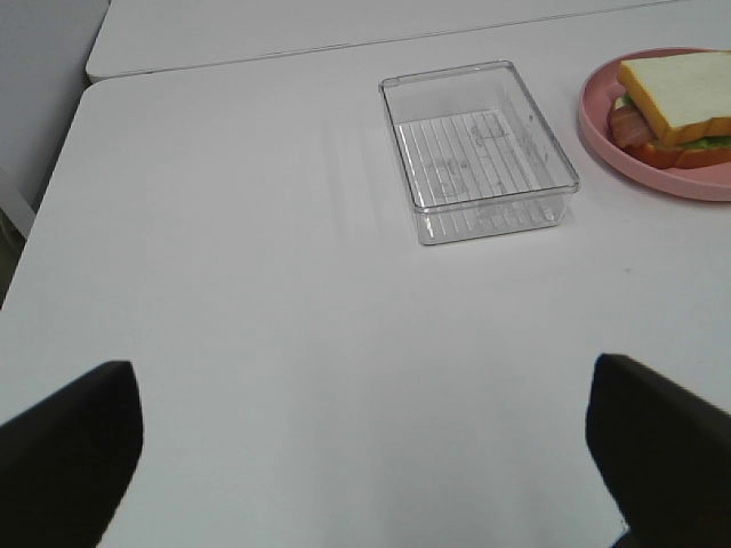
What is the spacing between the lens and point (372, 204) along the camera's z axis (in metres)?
0.513

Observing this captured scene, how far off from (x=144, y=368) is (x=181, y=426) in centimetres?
5.9

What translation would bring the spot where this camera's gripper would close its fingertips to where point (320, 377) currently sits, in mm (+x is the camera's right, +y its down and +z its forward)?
(-30, 59, 279)

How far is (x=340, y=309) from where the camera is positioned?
0.438 metres

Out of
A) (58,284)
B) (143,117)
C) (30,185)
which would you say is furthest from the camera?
(143,117)

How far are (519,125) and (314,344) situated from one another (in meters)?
0.296

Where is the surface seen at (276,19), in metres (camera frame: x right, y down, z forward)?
(-0.115, -0.305, 0.755)

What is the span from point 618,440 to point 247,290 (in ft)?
1.233

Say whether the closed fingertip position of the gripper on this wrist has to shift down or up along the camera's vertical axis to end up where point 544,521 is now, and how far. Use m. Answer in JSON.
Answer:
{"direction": "down", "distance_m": 0.125}

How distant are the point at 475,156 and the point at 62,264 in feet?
1.268

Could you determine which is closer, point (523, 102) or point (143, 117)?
point (523, 102)

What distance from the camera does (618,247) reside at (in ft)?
1.506

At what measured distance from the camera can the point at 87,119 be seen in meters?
0.635

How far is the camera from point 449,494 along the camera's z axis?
0.340m

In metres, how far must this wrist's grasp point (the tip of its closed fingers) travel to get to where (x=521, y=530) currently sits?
0.257

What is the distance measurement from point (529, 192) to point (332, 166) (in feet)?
0.644

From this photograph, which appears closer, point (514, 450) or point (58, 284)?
point (514, 450)

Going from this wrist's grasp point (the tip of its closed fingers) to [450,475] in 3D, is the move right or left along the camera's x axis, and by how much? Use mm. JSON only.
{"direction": "right", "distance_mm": 54}

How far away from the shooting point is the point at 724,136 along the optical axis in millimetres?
495

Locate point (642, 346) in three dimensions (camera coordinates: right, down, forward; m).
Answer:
(0.195, 0.068, 0.398)

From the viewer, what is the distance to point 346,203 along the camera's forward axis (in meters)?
0.516

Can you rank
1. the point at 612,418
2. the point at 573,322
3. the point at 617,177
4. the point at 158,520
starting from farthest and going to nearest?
the point at 617,177 > the point at 573,322 > the point at 158,520 > the point at 612,418

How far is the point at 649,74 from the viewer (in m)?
0.523

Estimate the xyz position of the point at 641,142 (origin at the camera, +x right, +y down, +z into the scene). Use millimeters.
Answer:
(248, -96, 508)

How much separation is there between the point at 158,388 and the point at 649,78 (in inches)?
19.44

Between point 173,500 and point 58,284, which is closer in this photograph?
point 173,500

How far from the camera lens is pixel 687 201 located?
1.597ft
